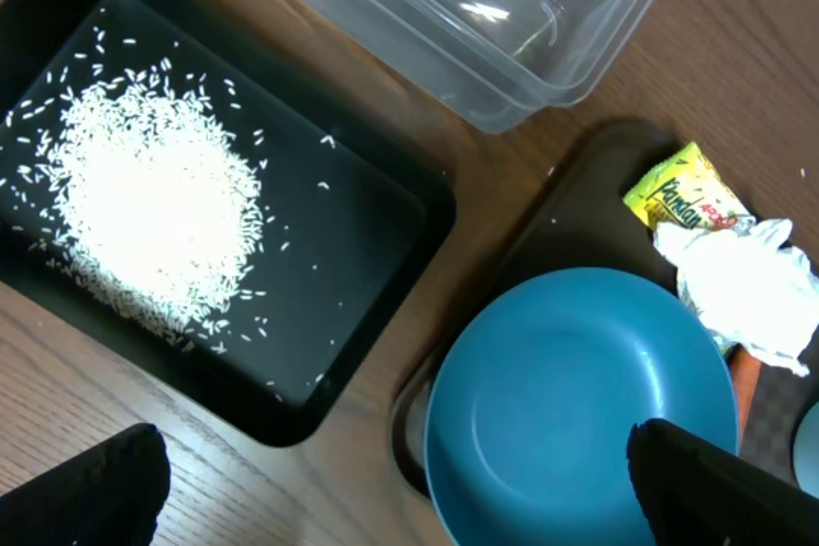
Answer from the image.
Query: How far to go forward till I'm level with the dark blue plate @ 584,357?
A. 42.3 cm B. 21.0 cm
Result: B
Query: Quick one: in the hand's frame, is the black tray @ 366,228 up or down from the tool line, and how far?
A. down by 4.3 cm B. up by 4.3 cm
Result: A
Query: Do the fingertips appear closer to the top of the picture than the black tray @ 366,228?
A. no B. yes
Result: A
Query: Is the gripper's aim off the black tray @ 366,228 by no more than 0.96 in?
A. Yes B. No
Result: B
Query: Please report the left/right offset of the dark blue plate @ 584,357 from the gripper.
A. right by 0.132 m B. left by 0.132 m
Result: A
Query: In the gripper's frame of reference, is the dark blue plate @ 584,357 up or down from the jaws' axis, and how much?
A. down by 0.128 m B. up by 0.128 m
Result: A
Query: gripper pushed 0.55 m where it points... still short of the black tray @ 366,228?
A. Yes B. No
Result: B
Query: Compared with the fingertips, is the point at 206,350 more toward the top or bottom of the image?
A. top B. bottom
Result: A
